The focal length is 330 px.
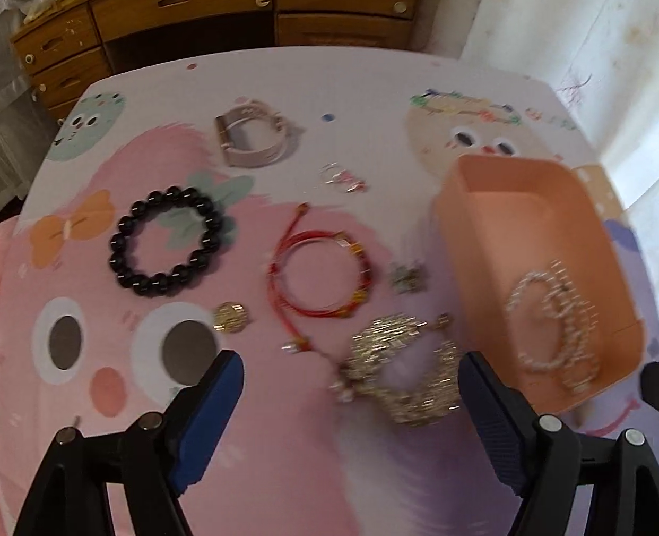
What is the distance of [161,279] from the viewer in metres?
0.194

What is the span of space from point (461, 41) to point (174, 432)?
2.040 feet

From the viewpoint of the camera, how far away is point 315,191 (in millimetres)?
239

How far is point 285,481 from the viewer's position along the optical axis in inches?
6.28

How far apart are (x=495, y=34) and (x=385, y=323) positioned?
0.474m

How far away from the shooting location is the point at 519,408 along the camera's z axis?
7.2 cm

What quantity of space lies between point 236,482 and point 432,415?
0.122 metres

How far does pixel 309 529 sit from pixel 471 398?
0.137 meters

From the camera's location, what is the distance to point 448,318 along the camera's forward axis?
202mm

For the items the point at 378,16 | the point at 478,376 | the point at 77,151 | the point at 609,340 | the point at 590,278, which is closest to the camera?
the point at 478,376

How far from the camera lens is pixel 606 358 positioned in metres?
0.180

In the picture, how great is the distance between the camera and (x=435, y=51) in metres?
0.561

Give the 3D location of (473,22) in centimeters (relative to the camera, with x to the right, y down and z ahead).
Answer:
(22.4, -39.6, 37.6)

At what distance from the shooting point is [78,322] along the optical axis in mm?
190

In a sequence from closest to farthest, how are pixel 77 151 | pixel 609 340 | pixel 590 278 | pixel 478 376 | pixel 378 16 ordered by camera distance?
pixel 478 376 → pixel 609 340 → pixel 590 278 → pixel 77 151 → pixel 378 16

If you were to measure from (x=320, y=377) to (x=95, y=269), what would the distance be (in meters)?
0.190

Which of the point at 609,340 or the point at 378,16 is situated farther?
the point at 378,16

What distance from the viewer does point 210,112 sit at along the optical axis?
27.6cm

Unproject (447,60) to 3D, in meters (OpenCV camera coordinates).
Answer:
(0.148, -0.269, 0.340)

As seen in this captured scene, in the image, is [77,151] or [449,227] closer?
[449,227]

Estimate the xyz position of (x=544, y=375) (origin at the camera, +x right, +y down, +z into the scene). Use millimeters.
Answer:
(150, 76, 184)

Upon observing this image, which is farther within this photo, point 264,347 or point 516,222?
point 516,222

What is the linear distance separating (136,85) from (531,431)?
458mm
